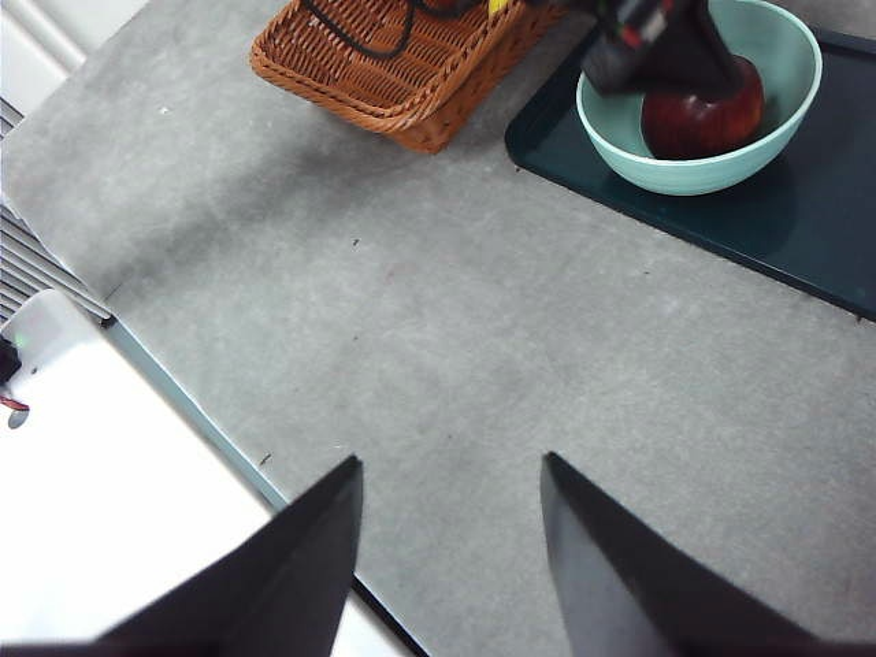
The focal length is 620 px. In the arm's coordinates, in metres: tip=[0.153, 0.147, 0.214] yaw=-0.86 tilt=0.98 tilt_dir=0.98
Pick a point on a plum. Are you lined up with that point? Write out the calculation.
Plum: pixel (698, 123)
Where the gripper would land if lowered vertically: (605, 609)
Offset right in the picture ≈ 0.083 m
Offset up in the picture ≈ 0.220 m
Picture right, in the arm's axes = (cos(yaw), sin(yaw)) = (cos(-0.86), sin(-0.86)) = (0.652, -0.758)
Picture up, in the arm's axes = (-sin(yaw), cos(yaw)) = (0.758, 0.652)
Move = offset right · picture right + offset up · picture up = 0.083 · (0.652, -0.758) + 0.220 · (0.758, 0.652) = (0.221, 0.081) m
Goal = tip + move = (0.153, 0.147) + (0.221, 0.081) = (0.374, 0.228) m
Length of the move = √(0.221² + 0.081²) = 0.235 m
Lined up (within 0.02 m)? 0.235 ≥ 0.02, so no
